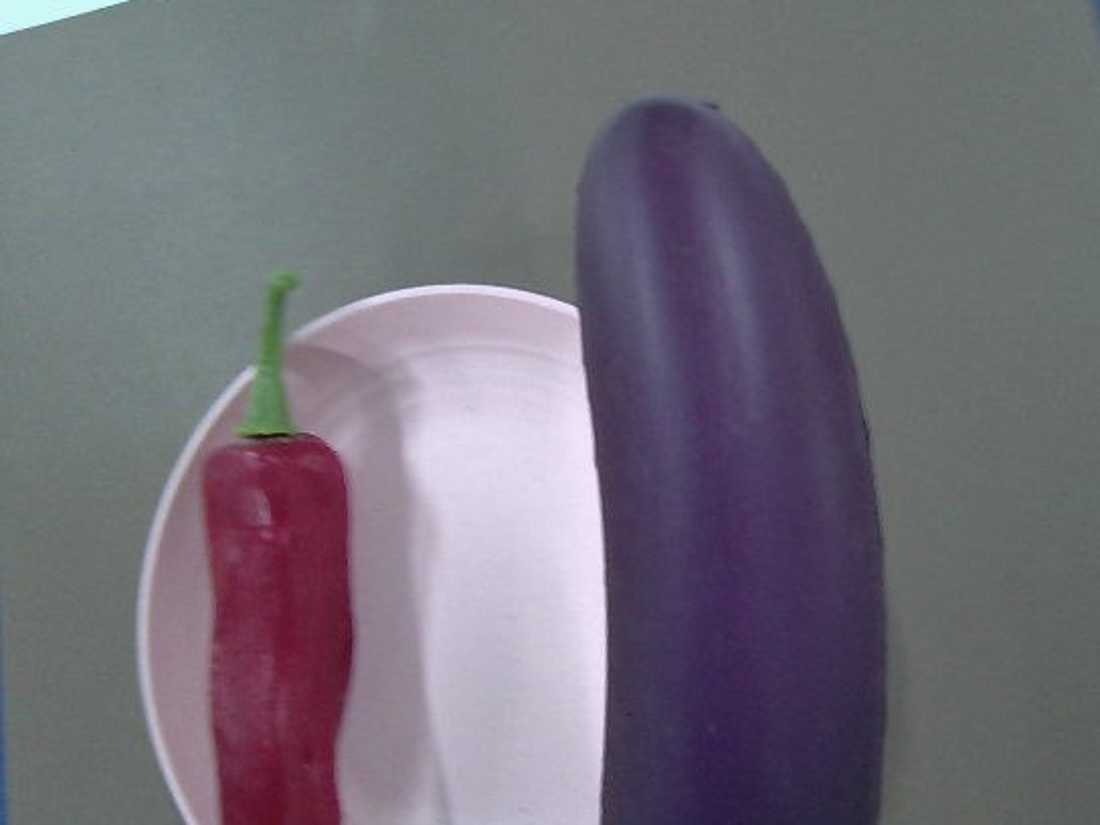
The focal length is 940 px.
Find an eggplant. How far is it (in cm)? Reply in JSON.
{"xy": [730, 427], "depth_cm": 9.6}
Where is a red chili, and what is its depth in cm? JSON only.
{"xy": [271, 486], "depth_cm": 26.4}
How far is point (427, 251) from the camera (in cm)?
30.8
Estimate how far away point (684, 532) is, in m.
0.098
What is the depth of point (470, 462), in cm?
29.1
